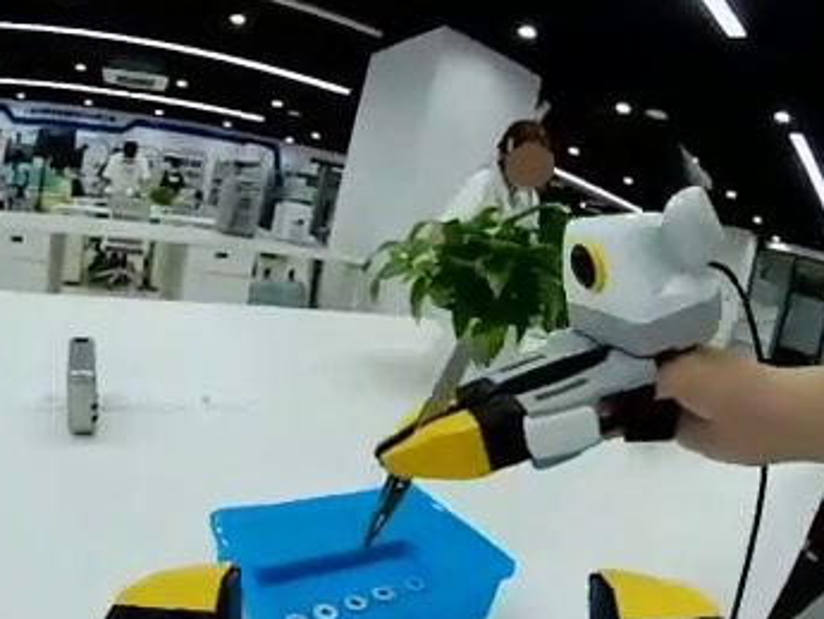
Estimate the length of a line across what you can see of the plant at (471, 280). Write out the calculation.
Physical size ≈ 21.7 cm
Edge pixels: (466, 220), (478, 358)
Size in the image = √((478 − 466)² + (358 − 220)²) = 139 px
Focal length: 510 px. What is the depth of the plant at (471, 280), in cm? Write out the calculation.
Distance from the camera = focal length × physical size / size in the image = 510 × 21.7 / 139 = 79.6 cm
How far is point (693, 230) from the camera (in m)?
0.207
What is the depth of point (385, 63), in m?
3.373
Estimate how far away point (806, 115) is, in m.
2.512
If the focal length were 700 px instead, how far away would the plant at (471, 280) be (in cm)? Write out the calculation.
Distance from the camera = focal length × physical size / size in the image = 700 × 21.7 / 139 = 109.3 cm
